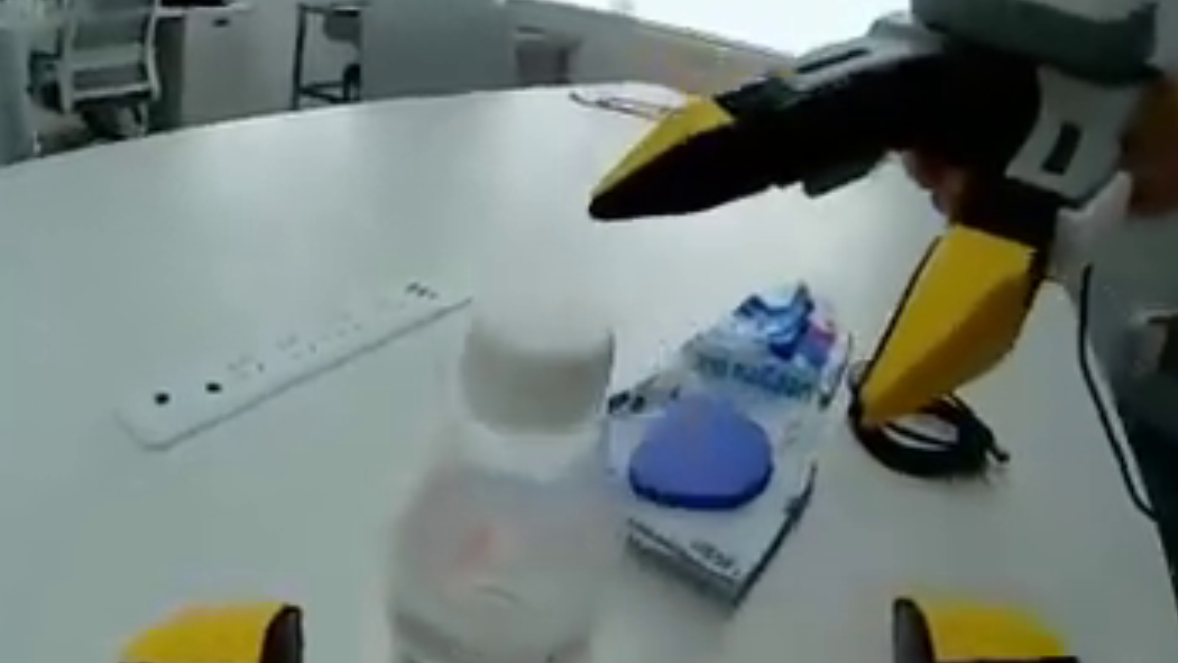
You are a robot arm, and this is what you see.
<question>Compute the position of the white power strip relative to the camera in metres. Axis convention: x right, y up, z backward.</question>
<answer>(-0.242, -0.062, -0.344)</answer>
